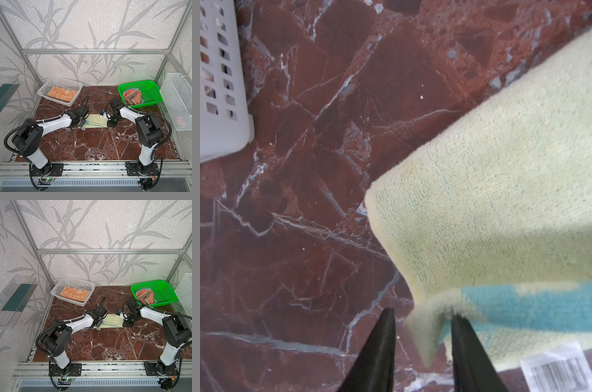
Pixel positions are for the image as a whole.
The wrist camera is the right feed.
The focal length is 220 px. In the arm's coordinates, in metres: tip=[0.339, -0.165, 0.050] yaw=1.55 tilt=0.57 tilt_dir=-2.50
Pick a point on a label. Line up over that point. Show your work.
Label: pixel (560, 368)
Where the gripper would land: (448, 284)
Gap right in the picture ~ 0.060 m
Gap up in the picture ~ -0.033 m
Picture right, in the arm's axes = (cos(yaw), sin(yaw)) = (cos(1.55), sin(1.55)) = (0.021, 1.000)
Picture up, in the arm's axes = (-sin(yaw), cos(yaw)) = (-1.000, 0.021)
Move = gap right * picture right + gap up * picture up = 0.060 * (0.021, 1.000) + (-0.033) * (-1.000, 0.021) = (0.034, 0.059) m
Target = tip + move = (0.339, -0.165) + (0.034, 0.059) = (0.373, -0.106) m
Length of the move = sqrt(0.034**2 + 0.059**2) = 0.068 m
Lined up before the move (within 0.02 m)? 0.068 >= 0.02, so no
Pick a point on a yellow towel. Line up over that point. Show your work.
Yellow towel: pixel (553, 170)
Where the gripper would land: (448, 284)
Gap right in the picture ~ 0.054 m
Gap up in the picture ~ 0.061 m
Picture right, in the arm's axes = (cos(yaw), sin(yaw)) = (cos(1.55), sin(1.55)) = (0.021, 1.000)
Picture up, in the arm's axes = (-sin(yaw), cos(yaw)) = (-1.000, 0.021)
Move = gap right * picture right + gap up * picture up = 0.054 * (0.021, 1.000) + 0.061 * (-1.000, 0.021) = (-0.060, 0.055) m
Target = tip + move = (0.339, -0.165) + (-0.060, 0.055) = (0.279, -0.110) m
Length of the move = sqrt((-0.060)**2 + 0.055**2) = 0.081 m
Lined up before the move (within 0.02 m)? 0.081 >= 0.02, so no
